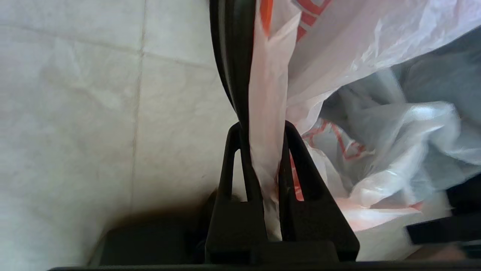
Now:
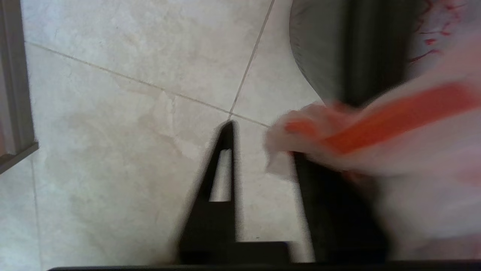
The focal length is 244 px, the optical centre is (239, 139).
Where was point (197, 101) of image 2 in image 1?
[100, 44]
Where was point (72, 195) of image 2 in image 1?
out of view
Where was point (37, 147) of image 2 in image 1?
out of view
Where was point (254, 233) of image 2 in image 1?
[200, 172]
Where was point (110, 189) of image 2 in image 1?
[36, 157]
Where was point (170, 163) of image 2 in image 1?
[93, 117]
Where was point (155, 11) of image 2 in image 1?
out of view
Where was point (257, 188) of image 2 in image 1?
[190, 128]
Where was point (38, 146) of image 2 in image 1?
out of view
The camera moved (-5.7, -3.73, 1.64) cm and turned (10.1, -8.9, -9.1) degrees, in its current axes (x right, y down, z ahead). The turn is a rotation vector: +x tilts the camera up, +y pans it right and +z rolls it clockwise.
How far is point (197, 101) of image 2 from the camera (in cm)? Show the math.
In image 1: (100, 44)
Lens distortion: small
With the camera's turn undone = (100, 44) rotated by (-10.1, 8.9, 9.1) degrees = (163, 80)
Shift in x = 163 - 197 = -34 px
Pixels from centre = 163 - 239 = -76 px
Depth = (focal length * move right - pixels from centre * move ahead) / shift = (244 * (-5.7) - (-76) * 1.64) / (-34) = (-1390.8 - (-124.64)) / (-34) = -1266.16 / (-34) = 37.2 cm
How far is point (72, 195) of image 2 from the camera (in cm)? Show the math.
In image 1: out of view, so can't triangulate
Depth ~ 48.5 cm
